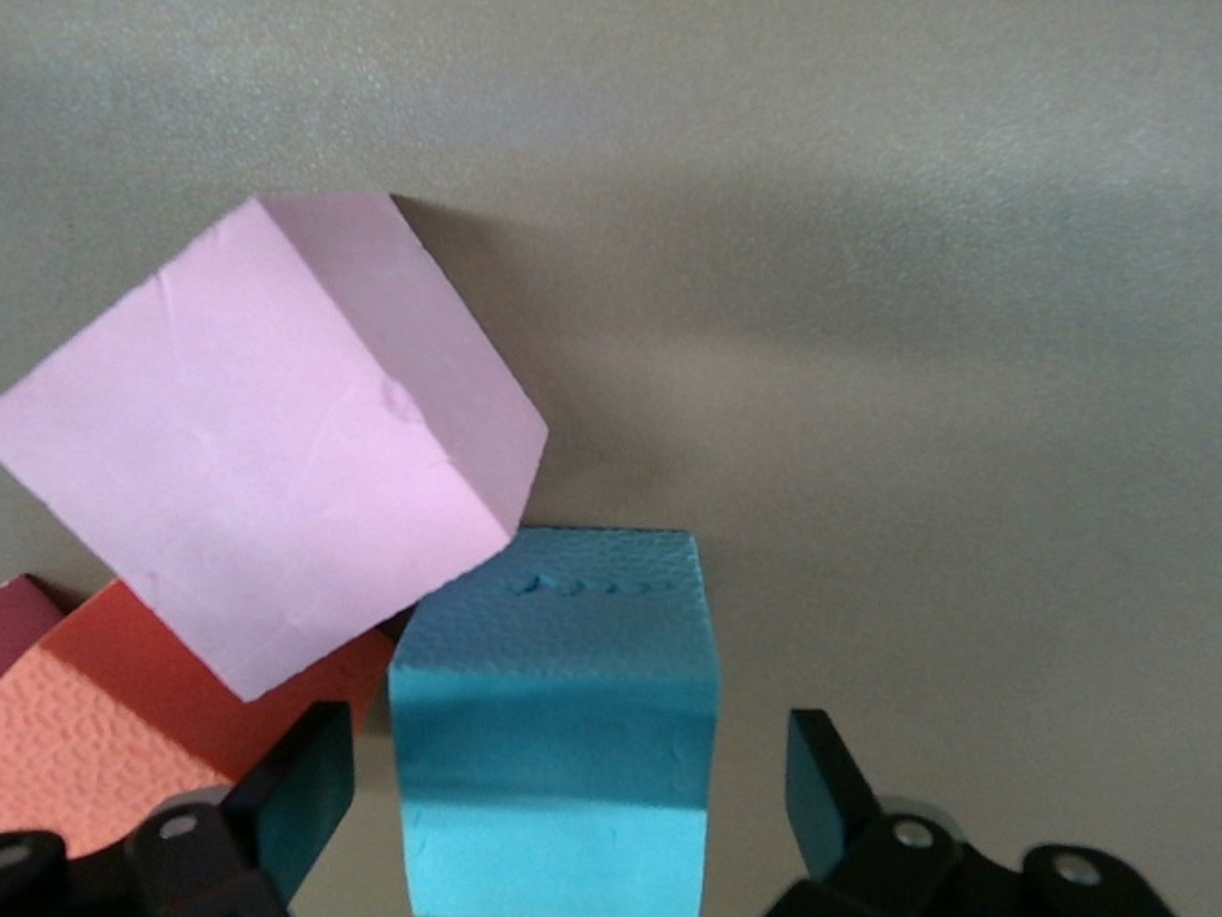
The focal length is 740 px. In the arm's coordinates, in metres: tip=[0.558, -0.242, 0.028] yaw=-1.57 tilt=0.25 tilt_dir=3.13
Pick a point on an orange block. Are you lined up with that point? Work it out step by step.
Orange block: at (136, 719)
Spot straight below the gripper: (570, 746)
Gap right in the picture ≈ -0.074 m
Gap up in the picture ≈ 0.029 m
Picture right, in the arm's axes = (cos(yaw), sin(yaw)) = (cos(-1.57), sin(-1.57)) = (0.001, -1.000)
Picture up, in the arm's axes = (-sin(yaw), cos(yaw)) = (1.000, 0.001)
Move = gap right * picture right + gap up * picture up = -0.074 * (0.001, -1.000) + 0.029 * (1.000, 0.001) = (0.029, 0.074) m
Goal = tip + move = (0.558, -0.242) + (0.029, 0.074) = (0.587, -0.168) m
Distance to move = sqrt(0.029^2 + 0.074^2) = 0.079 m
Lined up (within 0.02 m)? 0.079 >= 0.02, so no
